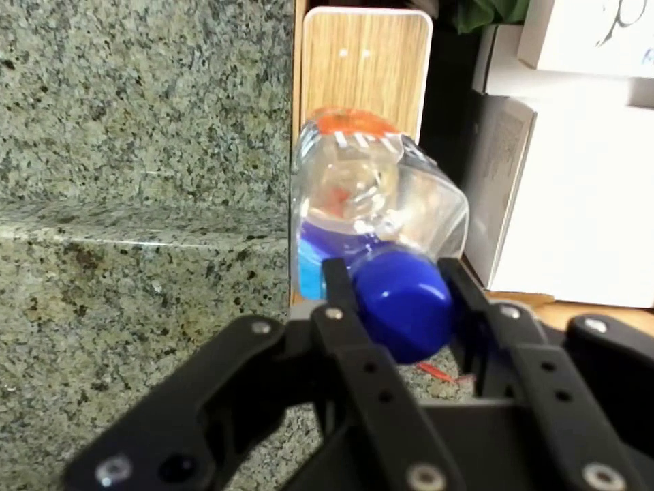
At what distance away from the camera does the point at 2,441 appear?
0.603 meters

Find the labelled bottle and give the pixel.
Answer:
(357,184)

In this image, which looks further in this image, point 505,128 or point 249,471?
point 249,471

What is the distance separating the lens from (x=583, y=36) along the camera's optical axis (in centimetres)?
32.1

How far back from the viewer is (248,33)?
1.713ft

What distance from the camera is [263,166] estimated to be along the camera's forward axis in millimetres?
582

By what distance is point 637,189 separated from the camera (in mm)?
366

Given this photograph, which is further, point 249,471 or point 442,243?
point 249,471

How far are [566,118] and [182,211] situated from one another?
1.361 ft

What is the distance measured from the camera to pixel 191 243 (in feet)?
1.632

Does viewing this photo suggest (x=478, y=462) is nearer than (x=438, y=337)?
Yes

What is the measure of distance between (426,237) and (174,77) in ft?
1.479

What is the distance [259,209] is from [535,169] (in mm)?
335

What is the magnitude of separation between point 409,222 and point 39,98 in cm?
53.2

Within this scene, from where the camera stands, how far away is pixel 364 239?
0.552 feet

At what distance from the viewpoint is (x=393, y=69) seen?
37.9 centimetres

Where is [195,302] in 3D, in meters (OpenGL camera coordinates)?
(-0.139, -0.060, -0.523)

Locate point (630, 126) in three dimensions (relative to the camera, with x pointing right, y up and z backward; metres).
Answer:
(0.206, 0.081, -0.350)
